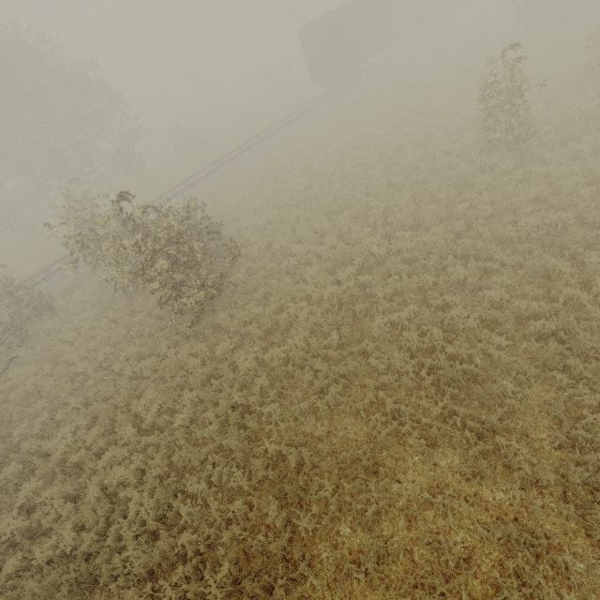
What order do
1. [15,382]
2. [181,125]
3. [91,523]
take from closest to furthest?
[91,523]
[15,382]
[181,125]

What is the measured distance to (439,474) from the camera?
226 inches

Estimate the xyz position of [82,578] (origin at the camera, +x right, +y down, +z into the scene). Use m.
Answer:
(-4.56, 5.87, 6.31)

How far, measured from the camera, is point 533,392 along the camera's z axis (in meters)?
6.26

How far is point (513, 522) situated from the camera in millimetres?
5051

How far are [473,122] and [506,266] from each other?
10135 mm

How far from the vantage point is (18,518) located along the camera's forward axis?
800cm

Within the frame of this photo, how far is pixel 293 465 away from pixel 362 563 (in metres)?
2.05

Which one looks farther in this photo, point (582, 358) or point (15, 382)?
point (15, 382)

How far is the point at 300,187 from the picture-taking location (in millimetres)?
15750

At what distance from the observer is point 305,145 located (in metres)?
20.9

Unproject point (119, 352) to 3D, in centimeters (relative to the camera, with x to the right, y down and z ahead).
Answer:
(-686, 201, 1140)

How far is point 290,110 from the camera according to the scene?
2817 cm

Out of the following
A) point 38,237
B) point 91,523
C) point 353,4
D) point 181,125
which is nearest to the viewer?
point 91,523

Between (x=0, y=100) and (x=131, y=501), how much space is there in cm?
2658

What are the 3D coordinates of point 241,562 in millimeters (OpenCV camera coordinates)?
(-1154, 5159, 5906)

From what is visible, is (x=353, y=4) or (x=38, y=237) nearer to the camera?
(x=353, y=4)

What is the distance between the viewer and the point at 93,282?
16453 millimetres

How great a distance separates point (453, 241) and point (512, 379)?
5.02 m

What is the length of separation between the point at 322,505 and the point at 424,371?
144 inches

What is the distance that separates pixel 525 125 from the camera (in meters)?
11.7

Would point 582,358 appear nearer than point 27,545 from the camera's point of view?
Yes

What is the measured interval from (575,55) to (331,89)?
1696 centimetres
